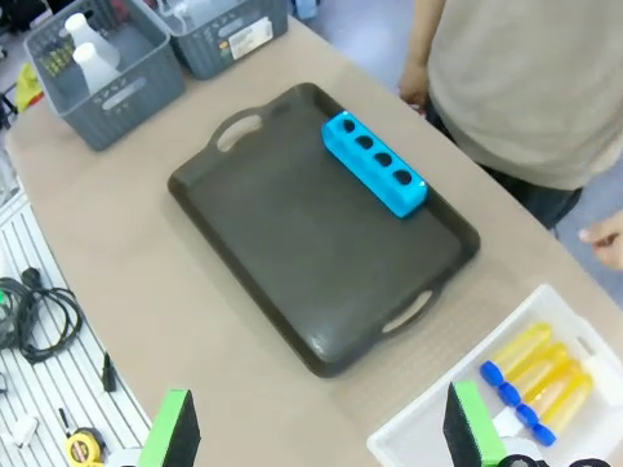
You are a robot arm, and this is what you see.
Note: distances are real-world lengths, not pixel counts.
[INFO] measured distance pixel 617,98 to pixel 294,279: 495 mm.
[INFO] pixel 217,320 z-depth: 622 mm.
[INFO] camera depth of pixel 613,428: 458 mm.
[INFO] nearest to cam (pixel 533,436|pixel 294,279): Pixel 533,436.
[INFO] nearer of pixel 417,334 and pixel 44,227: Pixel 417,334.
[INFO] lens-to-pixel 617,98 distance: 495 mm.
